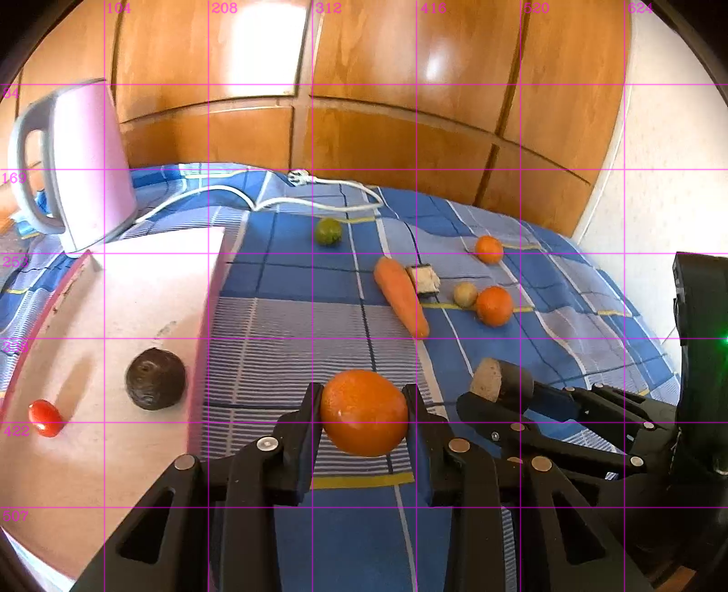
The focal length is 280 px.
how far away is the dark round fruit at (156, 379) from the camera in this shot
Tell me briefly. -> Its depth is about 0.127 m.
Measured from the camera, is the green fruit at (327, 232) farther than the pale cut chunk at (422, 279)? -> yes
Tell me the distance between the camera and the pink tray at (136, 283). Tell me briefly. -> Maybe 0.209 m.
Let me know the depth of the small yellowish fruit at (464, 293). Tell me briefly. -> Approximately 0.261 m.
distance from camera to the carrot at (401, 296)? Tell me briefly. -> Looks like 0.235 m.
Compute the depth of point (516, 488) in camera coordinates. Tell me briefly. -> Maybe 0.062 m.
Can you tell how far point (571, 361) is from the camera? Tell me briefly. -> Roughly 0.223 m from the viewpoint.
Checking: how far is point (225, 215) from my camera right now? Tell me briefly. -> The depth is 0.296 m.
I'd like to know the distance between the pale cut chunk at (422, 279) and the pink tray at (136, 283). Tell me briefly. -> About 0.282 m.
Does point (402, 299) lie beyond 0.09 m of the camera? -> yes
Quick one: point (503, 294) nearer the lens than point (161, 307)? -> no
